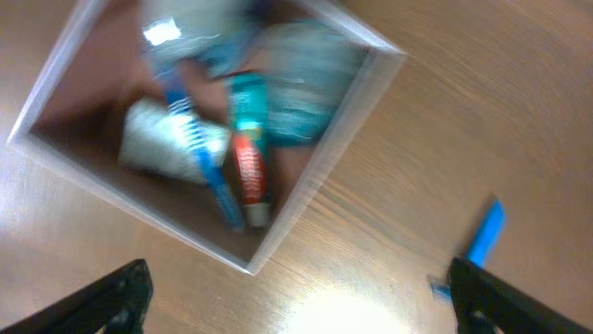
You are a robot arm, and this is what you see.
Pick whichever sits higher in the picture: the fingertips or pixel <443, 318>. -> The fingertips are higher in the picture.
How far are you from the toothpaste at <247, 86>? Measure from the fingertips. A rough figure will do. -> The gap is 0.23 meters.
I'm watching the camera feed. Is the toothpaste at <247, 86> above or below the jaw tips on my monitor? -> In the shot, the toothpaste at <247, 86> is above the jaw tips.
